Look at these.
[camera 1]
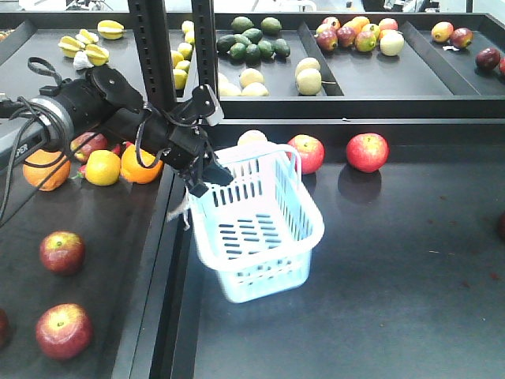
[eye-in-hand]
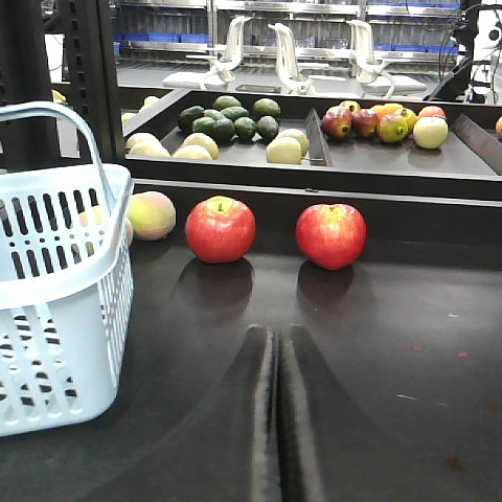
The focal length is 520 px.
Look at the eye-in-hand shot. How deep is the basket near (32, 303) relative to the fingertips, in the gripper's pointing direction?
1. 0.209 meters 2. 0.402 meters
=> 1
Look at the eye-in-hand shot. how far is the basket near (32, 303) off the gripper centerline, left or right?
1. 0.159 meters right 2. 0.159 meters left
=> 2
